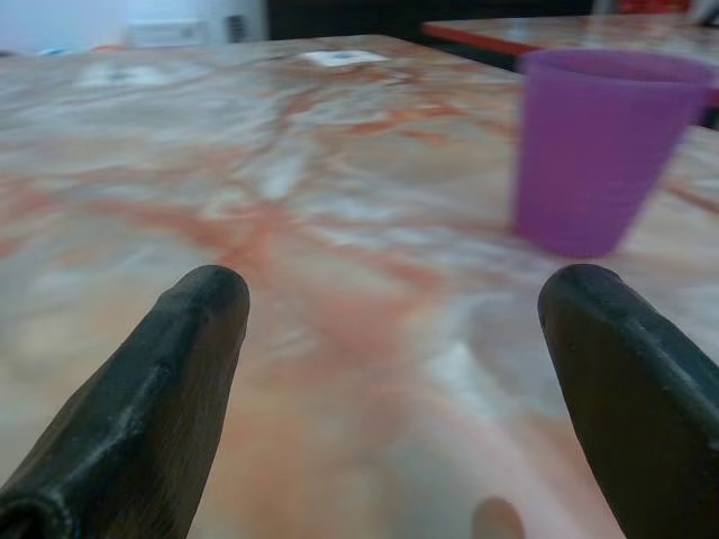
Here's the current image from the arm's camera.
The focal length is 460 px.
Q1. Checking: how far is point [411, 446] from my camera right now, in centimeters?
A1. 13.0

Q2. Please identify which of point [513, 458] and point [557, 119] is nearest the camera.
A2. point [513, 458]

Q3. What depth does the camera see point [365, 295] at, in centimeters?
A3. 18.7

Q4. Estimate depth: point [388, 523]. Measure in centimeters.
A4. 11.2

